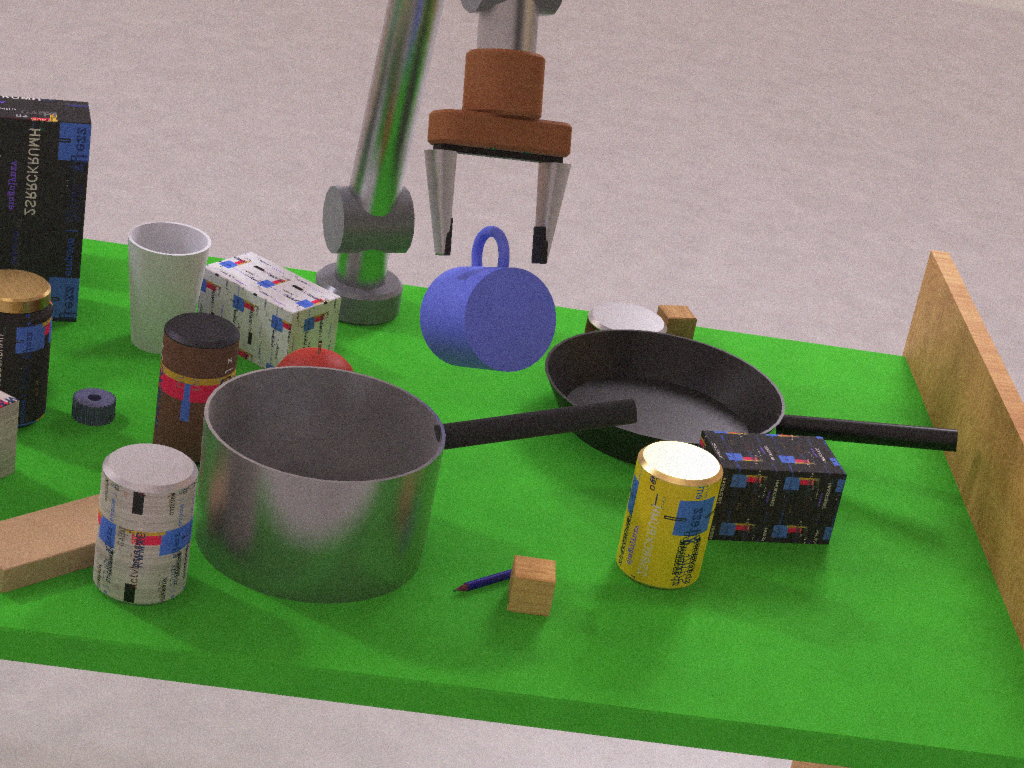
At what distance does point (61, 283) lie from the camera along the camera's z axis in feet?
6.80

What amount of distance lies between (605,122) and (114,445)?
324.6cm

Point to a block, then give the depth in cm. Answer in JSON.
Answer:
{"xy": [531, 585], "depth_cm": 174.1}

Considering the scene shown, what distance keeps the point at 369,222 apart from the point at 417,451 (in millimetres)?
400

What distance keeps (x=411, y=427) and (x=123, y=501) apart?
0.962 feet

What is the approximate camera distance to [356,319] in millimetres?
2187

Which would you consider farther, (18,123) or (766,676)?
(18,123)

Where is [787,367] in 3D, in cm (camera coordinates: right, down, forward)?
(29.5, -1.8, 227.4)

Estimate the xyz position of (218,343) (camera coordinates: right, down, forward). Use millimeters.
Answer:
(-254, -35, 1835)

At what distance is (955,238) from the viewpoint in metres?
4.70

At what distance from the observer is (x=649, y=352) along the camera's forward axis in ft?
7.17

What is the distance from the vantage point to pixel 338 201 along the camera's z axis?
2154 mm

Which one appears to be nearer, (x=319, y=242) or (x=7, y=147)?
(x=7, y=147)

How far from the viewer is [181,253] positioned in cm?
208.3

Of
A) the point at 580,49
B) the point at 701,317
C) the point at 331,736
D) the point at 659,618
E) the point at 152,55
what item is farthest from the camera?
the point at 580,49

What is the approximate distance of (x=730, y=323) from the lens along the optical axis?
4082 millimetres

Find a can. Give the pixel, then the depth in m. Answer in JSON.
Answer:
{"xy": [192, 377], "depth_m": 1.841}

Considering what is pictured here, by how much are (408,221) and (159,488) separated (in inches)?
24.27

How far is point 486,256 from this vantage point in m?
4.18
